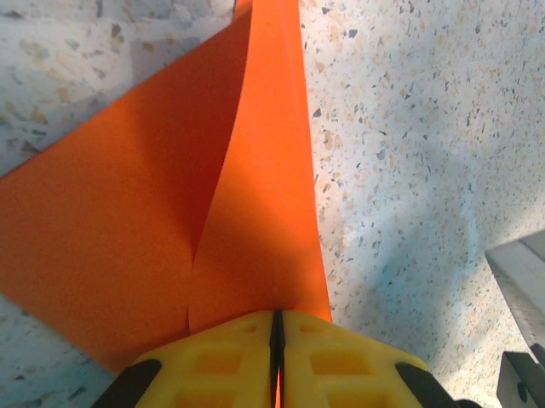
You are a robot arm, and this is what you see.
Which way and how far, horizontally and vertically, to line the fingers up with the orange paper at (159, 225) in centimeters? Answer in a sentence.
Shift 2.4 centimetres left and 3.8 centimetres up.
